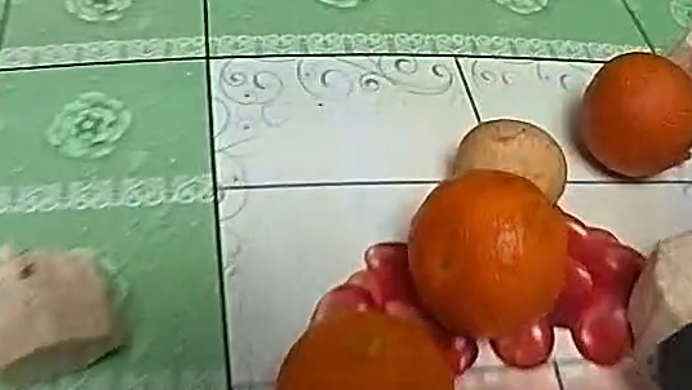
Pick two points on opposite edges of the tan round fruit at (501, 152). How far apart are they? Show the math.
Real size ≈ 2.5 cm
Opposite edges: (459, 141), (567, 170)
Size in the image = √((567 − 459)² + (170 − 141)²) = 112 px
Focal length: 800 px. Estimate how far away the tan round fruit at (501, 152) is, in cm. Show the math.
Depth = focal length × real size ÷ size in the image = 800 × 2.5 ÷ 112 = 17.9 cm
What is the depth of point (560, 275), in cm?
14.8
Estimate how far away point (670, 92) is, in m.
0.170
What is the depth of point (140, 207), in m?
0.176
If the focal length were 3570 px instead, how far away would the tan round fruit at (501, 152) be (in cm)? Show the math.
Depth = focal length × real size ÷ size in the image = 3570 × 2.5 ÷ 112 = 79.7 cm
